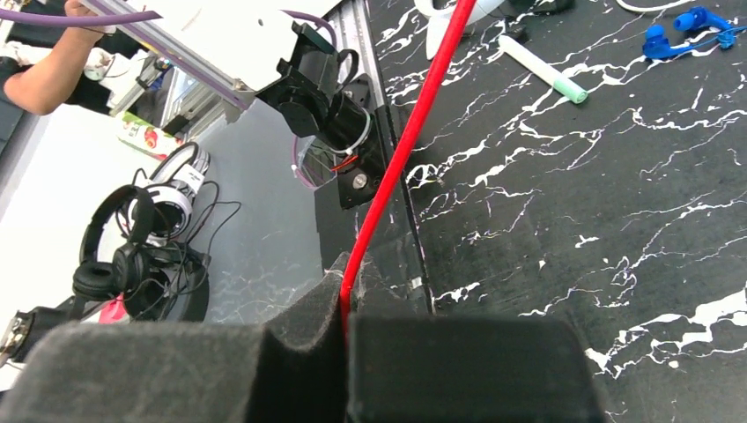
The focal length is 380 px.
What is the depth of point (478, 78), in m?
0.40
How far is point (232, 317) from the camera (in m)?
0.51
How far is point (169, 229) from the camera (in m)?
0.65
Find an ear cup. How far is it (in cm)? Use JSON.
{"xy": [94, 277], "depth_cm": 57.6}
